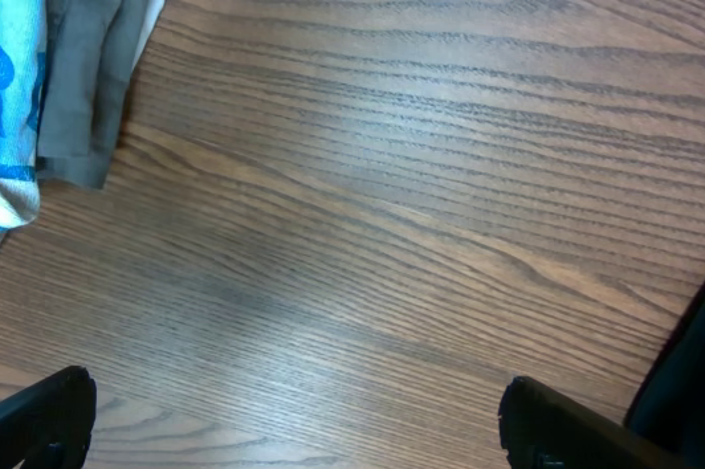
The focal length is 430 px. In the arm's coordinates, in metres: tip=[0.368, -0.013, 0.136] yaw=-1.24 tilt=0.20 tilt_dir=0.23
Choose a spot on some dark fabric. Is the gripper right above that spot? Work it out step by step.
Dark fabric: pixel (675, 416)
Spot straight below the gripper: (294, 235)
Gap right in the image ≈ 0.235 m
Gap up in the image ≈ -0.110 m
Image right, in the arm's axes = (cos(yaw), sin(yaw)) = (cos(-1.24), sin(-1.24)) = (0.325, -0.946)
Image up, in the arm's axes = (-sin(yaw), cos(yaw)) = (0.946, 0.325)
Move = gap right × image right + gap up × image up = 0.235 × (0.325, -0.946) + (-0.110) × (0.946, 0.325) = (-0.028, -0.258) m
New position = tip + move = (0.368, -0.013) + (-0.028, -0.258) = (0.340, -0.271) m
Distance to move = √((-0.028)² + (-0.258)²) = 0.260 m
Lined up (within 0.02 m)? 0.260 ≥ 0.02, so no
